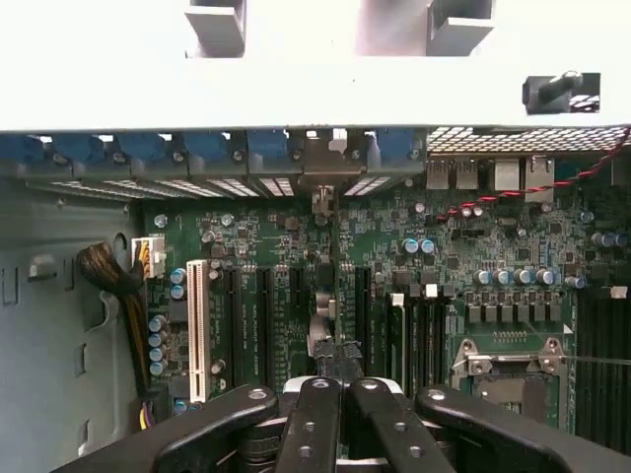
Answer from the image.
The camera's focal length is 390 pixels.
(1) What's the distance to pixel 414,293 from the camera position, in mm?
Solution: It's roughly 227 mm from the lens.
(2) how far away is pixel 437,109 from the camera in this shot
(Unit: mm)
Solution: Roughly 93 mm.
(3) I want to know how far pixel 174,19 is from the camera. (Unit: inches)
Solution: 10.0 in, roughly.
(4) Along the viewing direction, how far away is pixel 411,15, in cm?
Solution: I'd say 25.6 cm.
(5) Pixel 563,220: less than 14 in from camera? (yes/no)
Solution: yes
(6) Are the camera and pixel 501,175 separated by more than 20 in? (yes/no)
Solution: no
